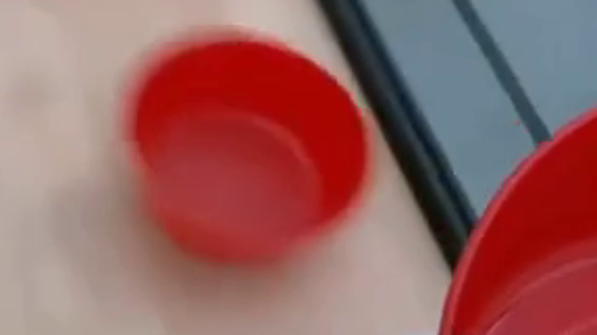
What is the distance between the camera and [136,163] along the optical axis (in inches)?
11.52

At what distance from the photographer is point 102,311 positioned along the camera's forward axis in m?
0.293

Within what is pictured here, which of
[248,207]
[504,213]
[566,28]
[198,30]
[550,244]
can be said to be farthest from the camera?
[566,28]

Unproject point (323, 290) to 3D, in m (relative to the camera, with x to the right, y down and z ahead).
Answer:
(0.013, 0.062, 0.332)

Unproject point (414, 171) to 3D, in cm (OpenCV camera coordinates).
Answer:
(6.7, 0.3, 38.2)

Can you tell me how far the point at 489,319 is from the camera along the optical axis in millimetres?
129

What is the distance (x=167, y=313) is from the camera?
30.1 centimetres

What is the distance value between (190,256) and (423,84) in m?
1.498

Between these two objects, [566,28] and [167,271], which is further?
[566,28]

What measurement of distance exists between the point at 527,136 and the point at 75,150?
1605 millimetres

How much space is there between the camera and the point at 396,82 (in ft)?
1.338

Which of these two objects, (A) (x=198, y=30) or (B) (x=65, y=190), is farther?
(A) (x=198, y=30)

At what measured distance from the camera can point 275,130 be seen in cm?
37.5

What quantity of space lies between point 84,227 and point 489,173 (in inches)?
56.94

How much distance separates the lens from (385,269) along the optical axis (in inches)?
13.78

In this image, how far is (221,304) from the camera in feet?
1.020

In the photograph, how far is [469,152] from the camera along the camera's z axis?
1.662 m

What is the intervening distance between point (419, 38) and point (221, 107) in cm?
155.7

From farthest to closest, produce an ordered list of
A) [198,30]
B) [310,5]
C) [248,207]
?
1. [310,5]
2. [198,30]
3. [248,207]

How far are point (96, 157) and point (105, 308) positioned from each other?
79mm

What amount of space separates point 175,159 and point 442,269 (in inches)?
6.01

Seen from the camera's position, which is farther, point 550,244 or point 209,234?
point 209,234

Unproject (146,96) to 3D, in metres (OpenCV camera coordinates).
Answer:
(-0.069, -0.031, 0.323)
